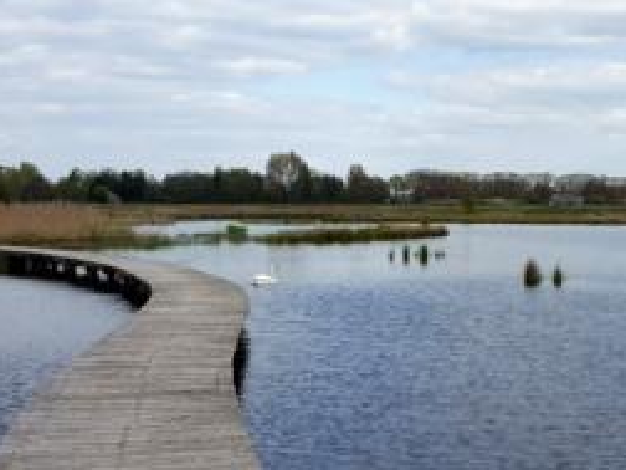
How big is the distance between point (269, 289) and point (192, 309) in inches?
349

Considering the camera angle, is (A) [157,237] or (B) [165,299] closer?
(B) [165,299]

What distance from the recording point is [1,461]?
33.0 ft

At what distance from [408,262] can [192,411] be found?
88.5ft

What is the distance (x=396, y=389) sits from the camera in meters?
15.3

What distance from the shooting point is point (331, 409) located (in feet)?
46.8

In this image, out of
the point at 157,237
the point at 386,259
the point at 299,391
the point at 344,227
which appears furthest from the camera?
the point at 344,227

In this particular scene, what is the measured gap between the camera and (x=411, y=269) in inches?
1405

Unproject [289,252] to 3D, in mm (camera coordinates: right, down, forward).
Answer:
(-787, 606, 45138)

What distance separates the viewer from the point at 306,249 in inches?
1827

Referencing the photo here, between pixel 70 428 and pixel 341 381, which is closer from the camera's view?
pixel 70 428

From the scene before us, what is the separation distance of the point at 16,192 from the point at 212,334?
63965 mm

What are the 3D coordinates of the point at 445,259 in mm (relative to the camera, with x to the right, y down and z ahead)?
(4122, 779, 39667)

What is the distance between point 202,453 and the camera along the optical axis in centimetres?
1016

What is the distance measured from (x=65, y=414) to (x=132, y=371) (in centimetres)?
246

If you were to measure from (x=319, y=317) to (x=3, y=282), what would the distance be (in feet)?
42.5

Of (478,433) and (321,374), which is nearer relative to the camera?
(478,433)

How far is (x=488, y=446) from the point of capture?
11958mm

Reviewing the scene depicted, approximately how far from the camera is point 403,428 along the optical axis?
12881 mm

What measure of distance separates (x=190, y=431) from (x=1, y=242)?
1387 inches

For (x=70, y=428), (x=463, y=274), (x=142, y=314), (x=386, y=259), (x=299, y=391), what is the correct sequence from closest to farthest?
(x=70, y=428)
(x=299, y=391)
(x=142, y=314)
(x=463, y=274)
(x=386, y=259)

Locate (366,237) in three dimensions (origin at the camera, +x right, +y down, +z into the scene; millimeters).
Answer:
(2195, 106, 52521)

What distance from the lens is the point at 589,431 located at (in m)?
12.5
